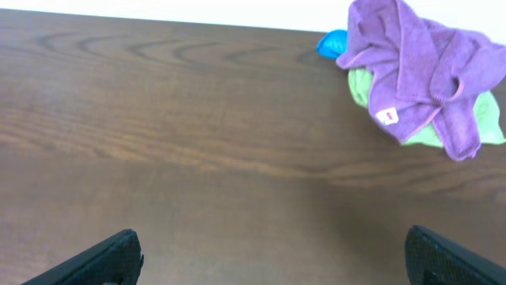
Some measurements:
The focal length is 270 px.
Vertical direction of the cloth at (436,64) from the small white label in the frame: up
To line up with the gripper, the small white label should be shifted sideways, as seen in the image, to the left.
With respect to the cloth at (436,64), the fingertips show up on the left side of the frame.
